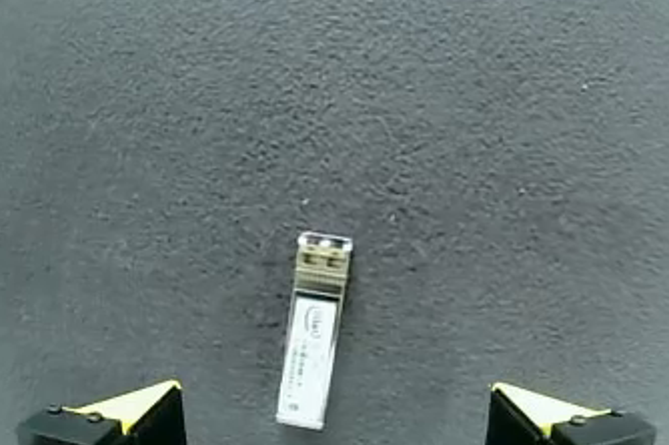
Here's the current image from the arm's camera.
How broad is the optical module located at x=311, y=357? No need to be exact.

14 mm

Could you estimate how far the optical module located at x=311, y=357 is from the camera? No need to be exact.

111 mm

